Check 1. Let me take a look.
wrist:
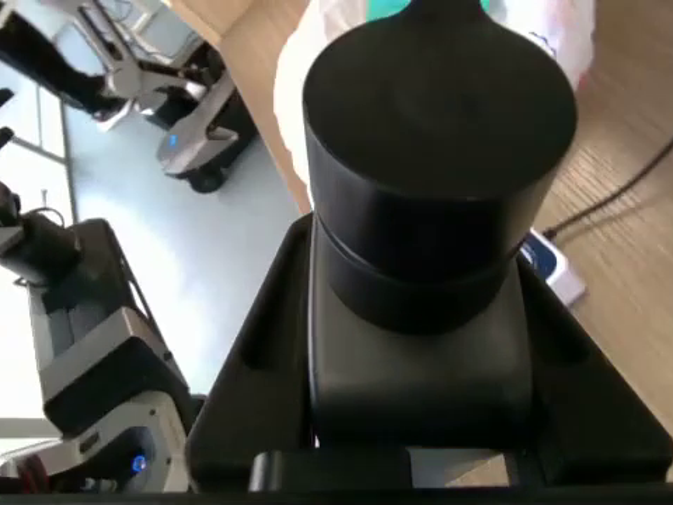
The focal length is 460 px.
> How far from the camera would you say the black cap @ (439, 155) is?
Around 52 millimetres.
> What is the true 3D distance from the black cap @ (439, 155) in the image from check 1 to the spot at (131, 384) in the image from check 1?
The distance is about 582 millimetres.
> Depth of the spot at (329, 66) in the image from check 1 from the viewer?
The camera is 61 millimetres from the spot at (329, 66) in the image from check 1.
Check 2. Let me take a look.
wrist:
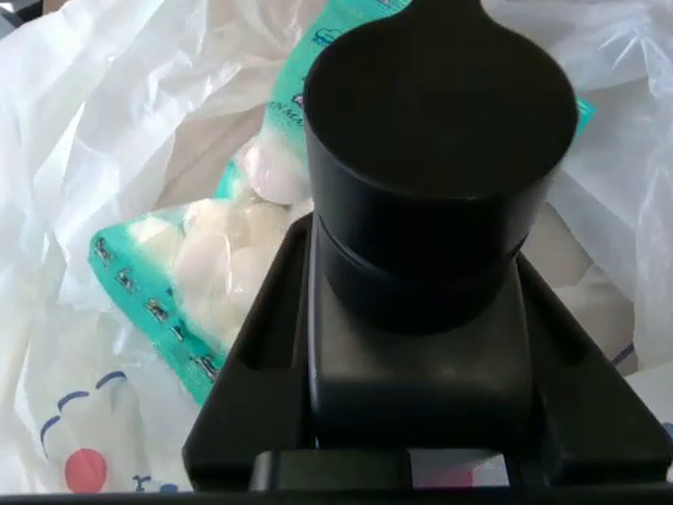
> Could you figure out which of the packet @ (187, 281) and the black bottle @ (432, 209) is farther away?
The packet, by depth.
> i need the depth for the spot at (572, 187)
About 176 millimetres.
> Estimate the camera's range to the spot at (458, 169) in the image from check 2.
That's 51 millimetres.
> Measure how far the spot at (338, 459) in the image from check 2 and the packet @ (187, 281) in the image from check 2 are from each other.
Around 117 millimetres.
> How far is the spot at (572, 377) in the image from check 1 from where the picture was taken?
It's 78 millimetres away.
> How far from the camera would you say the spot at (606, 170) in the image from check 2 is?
Around 159 millimetres.
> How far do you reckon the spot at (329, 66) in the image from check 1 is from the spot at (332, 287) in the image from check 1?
About 37 millimetres apart.
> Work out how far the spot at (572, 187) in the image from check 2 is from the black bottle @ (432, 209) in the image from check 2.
roughly 152 millimetres
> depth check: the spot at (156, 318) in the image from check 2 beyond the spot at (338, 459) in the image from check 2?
yes
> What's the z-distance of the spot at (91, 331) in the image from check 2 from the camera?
Its depth is about 161 millimetres.
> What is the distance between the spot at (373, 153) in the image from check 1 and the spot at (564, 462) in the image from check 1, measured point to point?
I'd say 54 millimetres.
